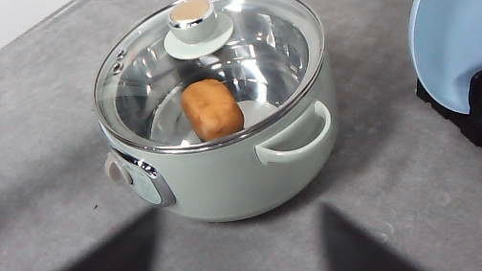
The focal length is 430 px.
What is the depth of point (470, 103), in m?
0.44
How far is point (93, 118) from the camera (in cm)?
63.9
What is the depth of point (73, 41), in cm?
80.2
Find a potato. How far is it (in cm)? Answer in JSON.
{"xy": [213, 112], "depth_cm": 44.5}
